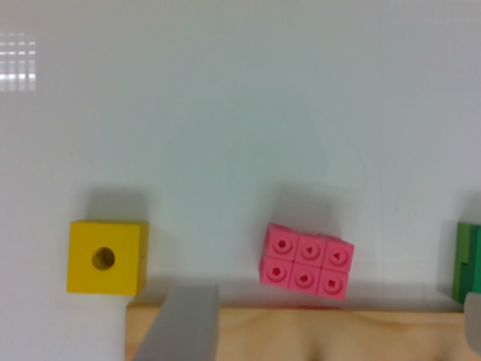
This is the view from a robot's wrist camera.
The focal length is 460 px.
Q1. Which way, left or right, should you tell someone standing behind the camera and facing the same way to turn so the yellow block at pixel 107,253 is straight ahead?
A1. Left

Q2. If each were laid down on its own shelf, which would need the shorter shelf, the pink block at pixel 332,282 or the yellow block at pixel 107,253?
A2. The pink block

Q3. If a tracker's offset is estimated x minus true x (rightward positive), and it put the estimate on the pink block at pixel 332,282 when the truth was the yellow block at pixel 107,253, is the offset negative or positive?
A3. Positive

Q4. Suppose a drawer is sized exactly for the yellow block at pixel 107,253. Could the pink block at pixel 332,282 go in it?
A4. Yes

